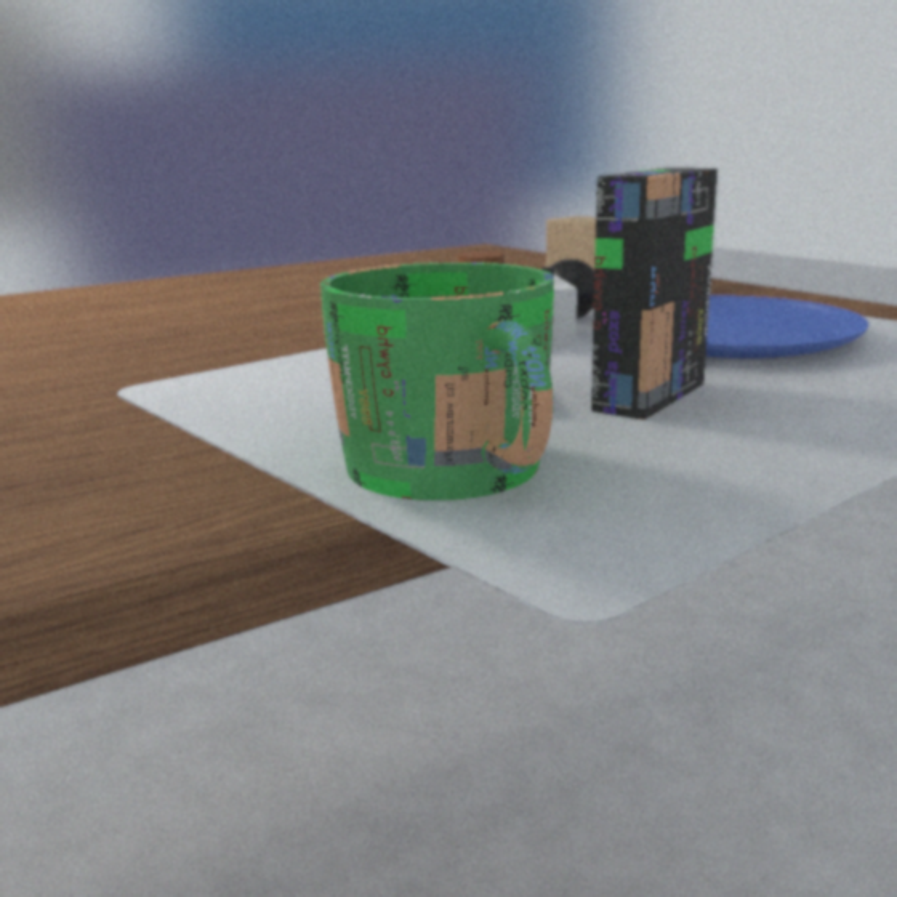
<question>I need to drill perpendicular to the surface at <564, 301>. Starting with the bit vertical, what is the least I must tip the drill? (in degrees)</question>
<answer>90</answer>
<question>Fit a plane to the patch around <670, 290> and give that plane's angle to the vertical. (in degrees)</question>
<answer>0</answer>
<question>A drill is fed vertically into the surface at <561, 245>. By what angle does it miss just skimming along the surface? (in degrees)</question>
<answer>0</answer>
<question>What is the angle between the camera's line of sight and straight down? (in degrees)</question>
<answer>71</answer>
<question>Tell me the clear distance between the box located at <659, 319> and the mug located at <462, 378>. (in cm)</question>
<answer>5.0</answer>
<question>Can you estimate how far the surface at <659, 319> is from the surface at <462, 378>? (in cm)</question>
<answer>12.9</answer>
